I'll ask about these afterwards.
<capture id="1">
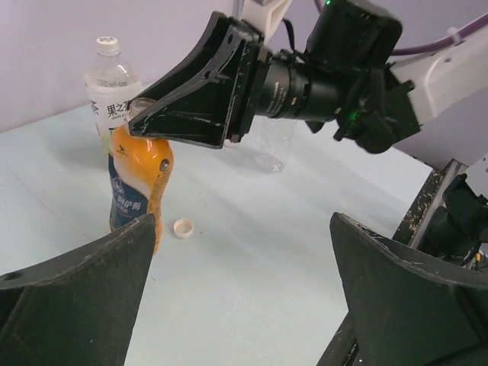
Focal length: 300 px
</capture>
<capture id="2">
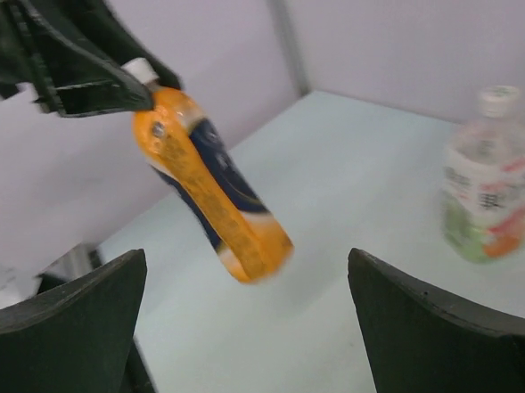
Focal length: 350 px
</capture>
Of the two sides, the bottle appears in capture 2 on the left.
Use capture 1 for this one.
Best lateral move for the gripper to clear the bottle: right.
